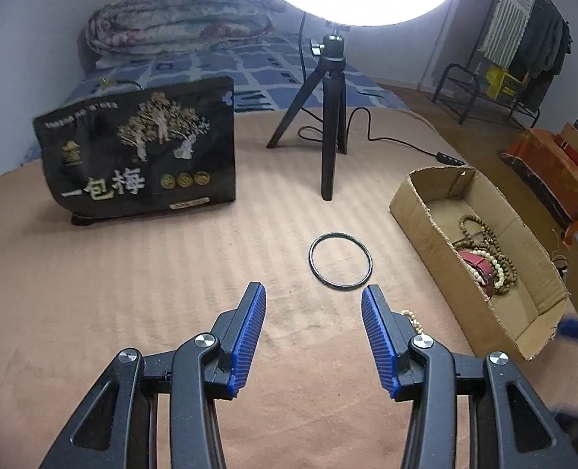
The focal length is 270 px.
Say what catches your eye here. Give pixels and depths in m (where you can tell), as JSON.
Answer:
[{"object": "black bangle", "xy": [340, 261]}, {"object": "cardboard box", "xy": [429, 220], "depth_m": 0.250}, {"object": "tan blanket", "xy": [137, 278], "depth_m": 0.238}]

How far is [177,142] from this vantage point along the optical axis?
0.244 metres

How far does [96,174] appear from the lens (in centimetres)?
23.0

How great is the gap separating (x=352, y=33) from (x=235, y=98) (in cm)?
132.3

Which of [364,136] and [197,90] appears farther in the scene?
[364,136]

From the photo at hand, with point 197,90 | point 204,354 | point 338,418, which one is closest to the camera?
point 204,354

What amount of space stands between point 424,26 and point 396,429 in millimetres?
2182

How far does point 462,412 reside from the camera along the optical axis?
179mm

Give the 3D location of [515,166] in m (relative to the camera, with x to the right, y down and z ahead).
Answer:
(1.415, -0.416, 1.181)

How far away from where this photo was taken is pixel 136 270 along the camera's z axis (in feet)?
0.797

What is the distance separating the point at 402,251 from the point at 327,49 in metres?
0.254

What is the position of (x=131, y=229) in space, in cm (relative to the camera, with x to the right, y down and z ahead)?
(-18.5, -0.3, 27.2)

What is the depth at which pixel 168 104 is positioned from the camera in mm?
213

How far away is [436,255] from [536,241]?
7.28 inches

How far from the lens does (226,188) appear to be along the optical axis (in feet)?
0.967

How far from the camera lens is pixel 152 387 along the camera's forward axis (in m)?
0.067

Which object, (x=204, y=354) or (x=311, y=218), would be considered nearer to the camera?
(x=204, y=354)

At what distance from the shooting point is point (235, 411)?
179 mm
